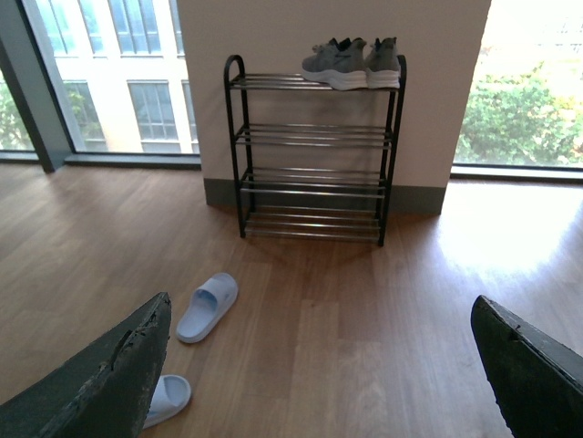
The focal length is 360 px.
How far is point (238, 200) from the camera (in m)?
1.23
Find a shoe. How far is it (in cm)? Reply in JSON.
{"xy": [337, 64], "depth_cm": 87.9}
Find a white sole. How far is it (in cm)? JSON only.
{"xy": [355, 79], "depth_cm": 88.3}
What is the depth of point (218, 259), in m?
1.09
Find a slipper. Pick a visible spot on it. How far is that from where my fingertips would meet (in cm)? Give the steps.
Where the fingertips would meet: at (320, 305), depth ≈ 10.0 cm
Slipper: at (211, 300), depth ≈ 89.6 cm
Forward = object depth - fingertip depth = 89.6 - 10.0 = 79.6 cm
Right of the fingertips ≈ -20.6 cm
Down from the fingertips ≈ 16.8 cm
Distance = sqrt(forward^2 + right^2 + down^2) = sqrt(79.6^2 + (-20.6)^2 + 16.8^2) = 83.9 cm
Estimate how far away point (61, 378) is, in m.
0.07
